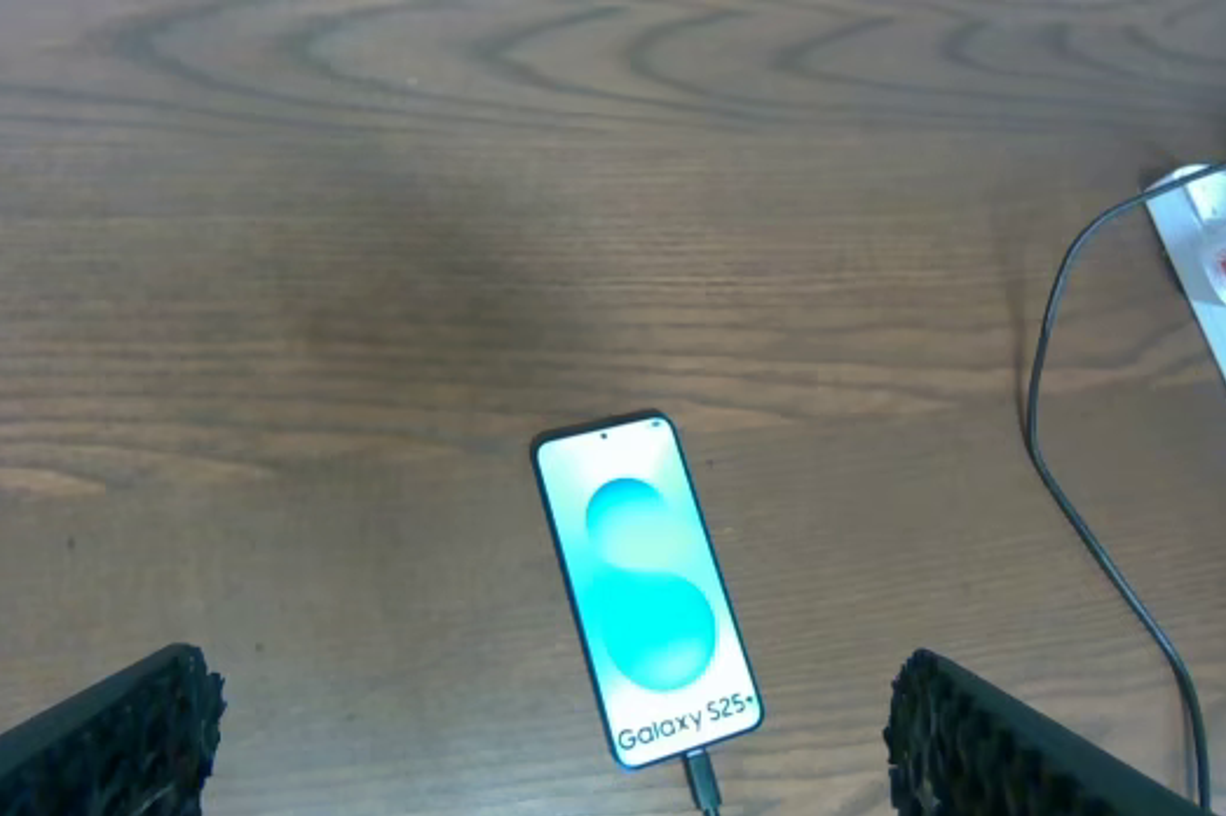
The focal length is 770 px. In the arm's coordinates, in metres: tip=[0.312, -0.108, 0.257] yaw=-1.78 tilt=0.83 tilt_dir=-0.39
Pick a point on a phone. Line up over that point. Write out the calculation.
Phone: at (652, 608)
Spot straight below the gripper: (437, 698)
Gap right in the picture ~ 0.097 m
Gap up in the picture ~ 0.042 m
Picture right, in the arm's axes = (cos(yaw), sin(yaw)) = (cos(-1.78), sin(-1.78)) = (-0.208, -0.978)
Picture up, in the arm's axes = (-sin(yaw), cos(yaw)) = (0.978, -0.208)
Move = gap right * picture right + gap up * picture up = 0.097 * (-0.208, -0.978) + 0.042 * (0.978, -0.208) = (0.021, -0.104) m
New position = tip + move = (0.312, -0.108) + (0.021, -0.104) = (0.333, -0.212) m
Distance to move = sqrt(0.021**2 + (-0.104)**2) = 0.106 m
Already lined up (within 0.02 m)? 0.106 >= 0.02, so no
